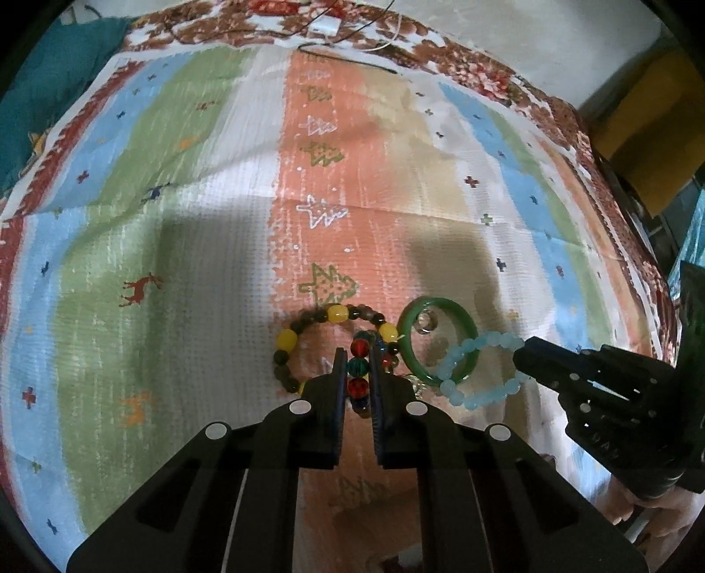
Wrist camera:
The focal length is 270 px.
The estimated depth of pixel (x=391, y=151) from the camera is 0.278 meters.
Measured point to point, pixel (x=486, y=374) and pixel (x=388, y=476) are 0.119 meters apart.
Seen from the camera, the striped cloth at (x=211, y=246) lies at a depth of 0.176 meters.
The real-world distance between the striped cloth at (x=211, y=246) and pixel (x=391, y=151) is approximately 0.218 meters.
The depth at pixel (x=521, y=401) is 0.205 meters.
The z-distance from the camera to pixel (x=388, y=476) is 0.153 meters.
